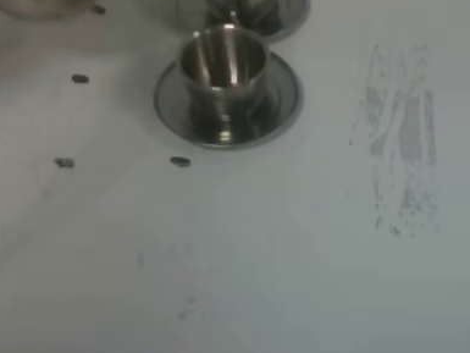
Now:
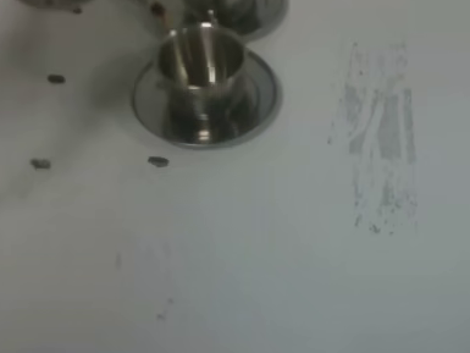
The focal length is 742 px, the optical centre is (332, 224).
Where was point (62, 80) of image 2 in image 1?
[86, 80]
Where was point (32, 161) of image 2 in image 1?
[56, 160]
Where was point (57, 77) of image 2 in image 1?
[82, 77]
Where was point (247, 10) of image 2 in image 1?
[269, 11]
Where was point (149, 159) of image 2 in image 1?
[171, 159]
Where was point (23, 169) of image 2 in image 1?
[47, 167]
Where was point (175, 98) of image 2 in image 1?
[197, 99]
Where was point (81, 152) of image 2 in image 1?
[104, 151]
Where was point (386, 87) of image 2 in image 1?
[407, 89]
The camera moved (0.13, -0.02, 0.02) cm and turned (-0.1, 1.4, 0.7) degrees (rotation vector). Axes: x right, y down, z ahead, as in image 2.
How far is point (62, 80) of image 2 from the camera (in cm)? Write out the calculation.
Same point in image 1: (86, 80)
Lens distortion: small
Without the rotation = (86, 80) rotated by (0.1, -1.4, -0.7) degrees = (64, 81)
Parallax in x = 64 - 62 = 2 px, too small to triangulate
Depth ≈ 50.3 cm
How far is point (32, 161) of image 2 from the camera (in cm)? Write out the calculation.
Same point in image 1: (56, 160)
Lens distortion: small
Without the rotation = (56, 160) rotated by (0.1, -1.4, -0.7) degrees = (34, 162)
Parallax in x = 34 - 32 = 2 px, too small to triangulate
Depth ≈ 46.1 cm
